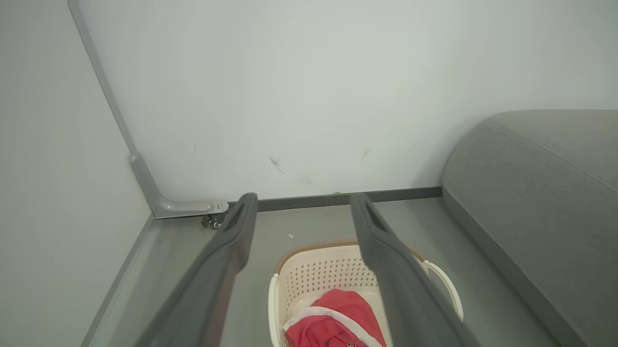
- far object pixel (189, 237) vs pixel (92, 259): pixel (189, 237)
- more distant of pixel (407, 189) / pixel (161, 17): pixel (407, 189)
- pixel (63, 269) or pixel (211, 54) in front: pixel (63, 269)
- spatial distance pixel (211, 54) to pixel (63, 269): 0.46 m
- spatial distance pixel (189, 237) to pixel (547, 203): 0.81 m
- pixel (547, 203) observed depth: 0.41 m
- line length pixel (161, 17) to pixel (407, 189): 0.79 m
